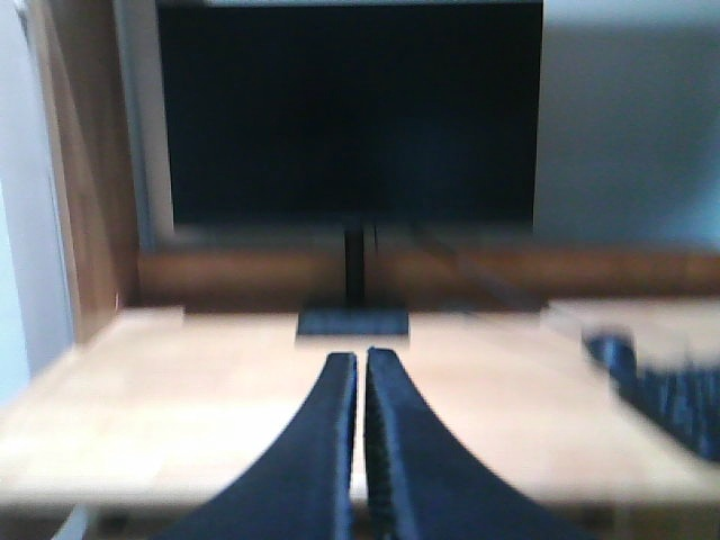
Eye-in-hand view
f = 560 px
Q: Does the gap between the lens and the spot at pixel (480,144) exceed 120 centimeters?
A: no
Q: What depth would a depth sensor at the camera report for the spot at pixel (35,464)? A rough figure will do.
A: The depth is 54 centimeters.
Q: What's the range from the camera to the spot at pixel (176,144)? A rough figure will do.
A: The camera is 81 centimeters from the spot at pixel (176,144).
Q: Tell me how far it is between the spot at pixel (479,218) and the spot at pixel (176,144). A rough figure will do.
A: Around 45 centimeters.
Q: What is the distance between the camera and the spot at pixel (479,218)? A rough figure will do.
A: Roughly 82 centimeters.
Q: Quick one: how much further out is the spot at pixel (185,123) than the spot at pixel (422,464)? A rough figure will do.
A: That's about 73 centimeters.
